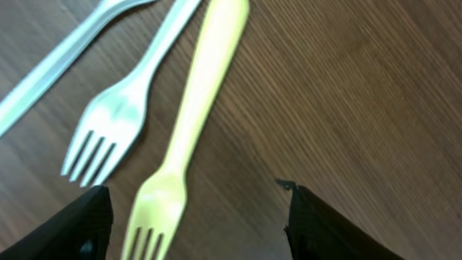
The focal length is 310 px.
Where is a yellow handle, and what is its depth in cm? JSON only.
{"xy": [224, 23], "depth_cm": 17.0}
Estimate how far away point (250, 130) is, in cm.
17.7
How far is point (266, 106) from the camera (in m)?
0.18
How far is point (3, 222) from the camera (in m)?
0.16
